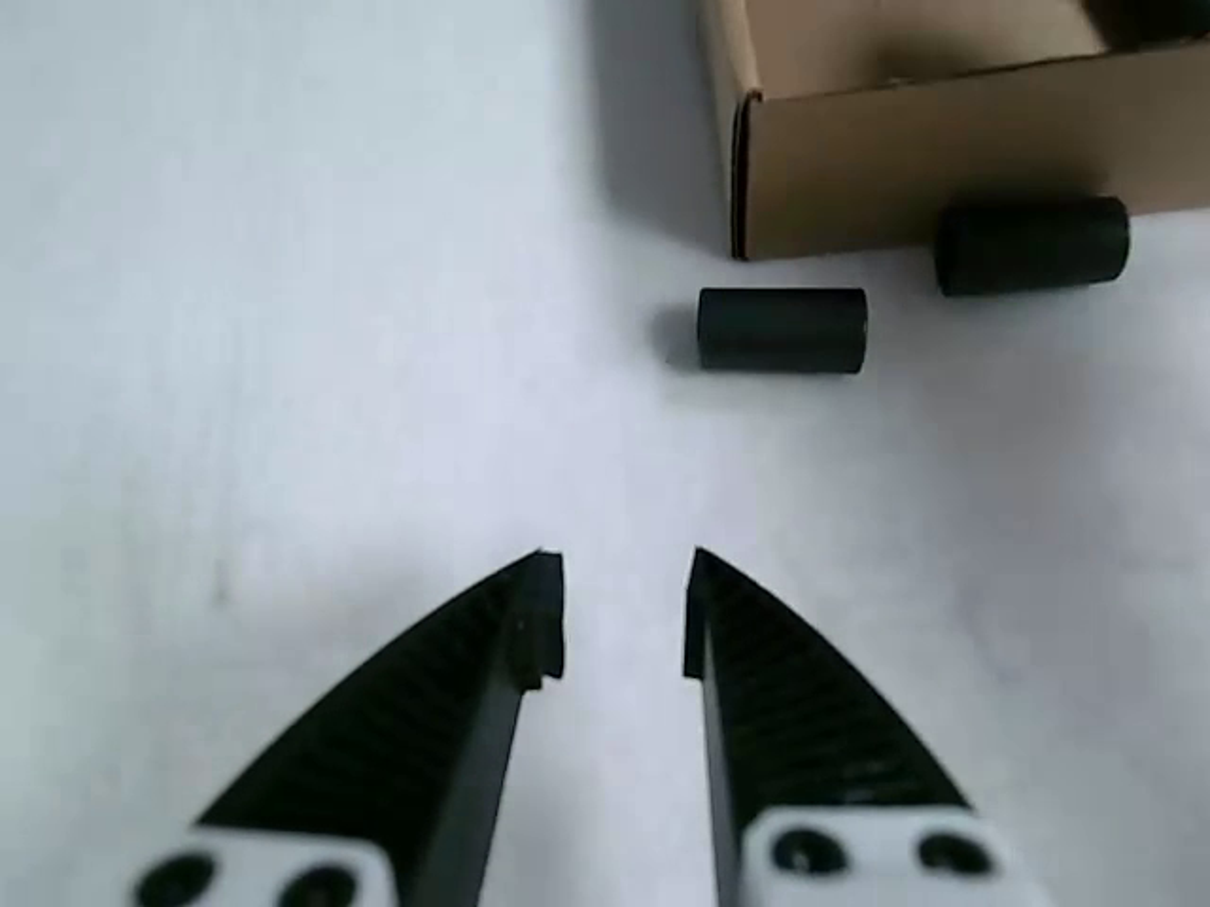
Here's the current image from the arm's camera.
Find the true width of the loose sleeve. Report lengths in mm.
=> 18mm.
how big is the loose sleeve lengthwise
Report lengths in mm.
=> 35mm.
